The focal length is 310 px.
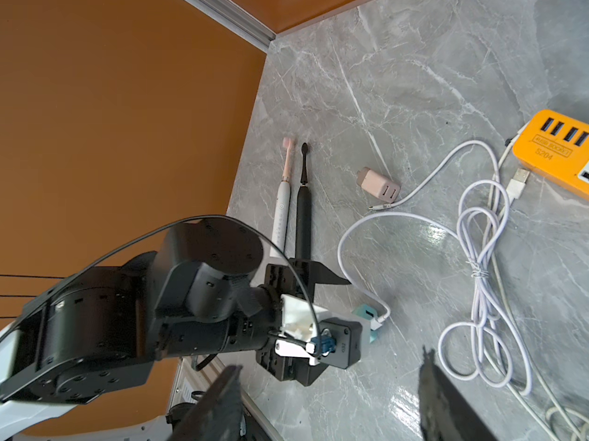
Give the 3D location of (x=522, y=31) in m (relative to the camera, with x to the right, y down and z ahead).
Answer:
(0.262, -0.202, 0.320)

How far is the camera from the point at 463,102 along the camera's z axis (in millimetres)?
364

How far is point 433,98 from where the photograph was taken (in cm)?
39.7

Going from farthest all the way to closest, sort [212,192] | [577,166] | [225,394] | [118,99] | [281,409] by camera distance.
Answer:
[212,192], [118,99], [281,409], [577,166], [225,394]

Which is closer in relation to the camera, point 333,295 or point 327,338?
point 327,338

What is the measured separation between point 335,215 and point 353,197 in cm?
4.5

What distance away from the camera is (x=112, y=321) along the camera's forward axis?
25.3 cm

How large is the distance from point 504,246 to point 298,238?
1.033 ft

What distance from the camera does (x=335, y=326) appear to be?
273mm

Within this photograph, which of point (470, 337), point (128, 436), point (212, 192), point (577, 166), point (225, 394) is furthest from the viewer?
point (212, 192)

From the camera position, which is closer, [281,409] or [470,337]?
[470,337]

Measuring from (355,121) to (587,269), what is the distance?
1.178ft

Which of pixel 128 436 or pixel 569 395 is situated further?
pixel 128 436

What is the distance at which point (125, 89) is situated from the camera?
0.68 m

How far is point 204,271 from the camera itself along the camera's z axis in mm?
236

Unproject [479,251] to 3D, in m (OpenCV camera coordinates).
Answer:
(0.205, 0.031, 0.325)

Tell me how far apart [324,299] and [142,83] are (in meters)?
0.57

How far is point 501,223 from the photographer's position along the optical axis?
0.31 meters

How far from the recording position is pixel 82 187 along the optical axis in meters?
0.68

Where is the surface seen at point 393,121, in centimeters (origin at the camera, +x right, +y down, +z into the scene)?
(14.8, -13.7, 44.4)

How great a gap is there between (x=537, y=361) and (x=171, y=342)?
32.5cm

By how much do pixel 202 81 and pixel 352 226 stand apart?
526 mm

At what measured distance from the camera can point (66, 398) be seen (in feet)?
0.84
